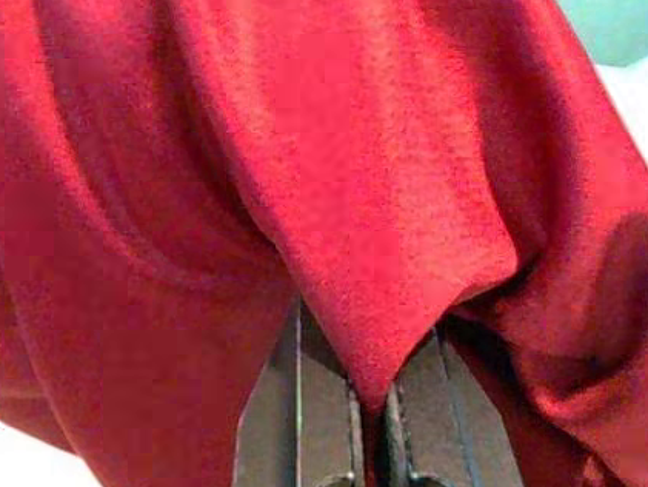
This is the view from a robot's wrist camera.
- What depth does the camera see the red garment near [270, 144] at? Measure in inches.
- Around 3.1 in
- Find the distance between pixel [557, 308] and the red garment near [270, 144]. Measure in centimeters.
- Around 4.7 cm
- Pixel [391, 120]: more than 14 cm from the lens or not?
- No
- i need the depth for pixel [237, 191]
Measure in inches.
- Around 3.4 in
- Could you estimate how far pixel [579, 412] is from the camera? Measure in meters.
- Around 0.098 m
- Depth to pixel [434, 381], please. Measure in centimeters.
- Around 7.8 cm
